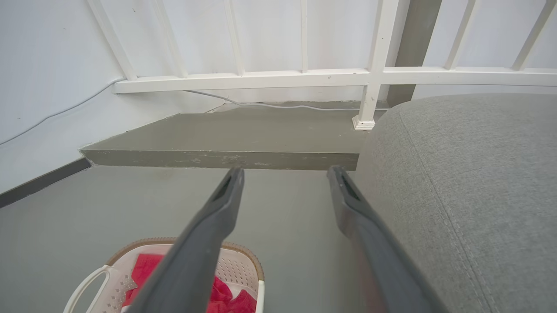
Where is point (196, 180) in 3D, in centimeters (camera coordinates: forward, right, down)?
(69.4, -27.0, 8.3)

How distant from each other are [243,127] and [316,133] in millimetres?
263

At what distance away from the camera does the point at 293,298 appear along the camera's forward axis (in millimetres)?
417

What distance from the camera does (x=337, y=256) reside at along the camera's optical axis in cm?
47.1

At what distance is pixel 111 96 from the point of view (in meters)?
0.733

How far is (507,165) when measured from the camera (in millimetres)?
196

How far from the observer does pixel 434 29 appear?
26.59 inches

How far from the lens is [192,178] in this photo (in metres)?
0.705

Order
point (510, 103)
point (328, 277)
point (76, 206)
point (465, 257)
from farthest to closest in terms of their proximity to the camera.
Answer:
point (76, 206) > point (328, 277) > point (510, 103) > point (465, 257)

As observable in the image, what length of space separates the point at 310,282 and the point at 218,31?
877 millimetres

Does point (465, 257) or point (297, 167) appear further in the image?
point (297, 167)

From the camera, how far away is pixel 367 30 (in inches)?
29.31

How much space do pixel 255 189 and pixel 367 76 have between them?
466 mm

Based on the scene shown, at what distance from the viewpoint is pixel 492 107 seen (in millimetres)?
266

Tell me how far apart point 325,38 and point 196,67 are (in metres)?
0.521

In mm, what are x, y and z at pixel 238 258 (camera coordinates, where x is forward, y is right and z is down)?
(376, -72, 184)

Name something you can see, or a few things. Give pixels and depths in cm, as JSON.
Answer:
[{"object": "basket", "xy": [243, 265], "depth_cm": 39.1}]

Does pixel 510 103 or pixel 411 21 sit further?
pixel 411 21
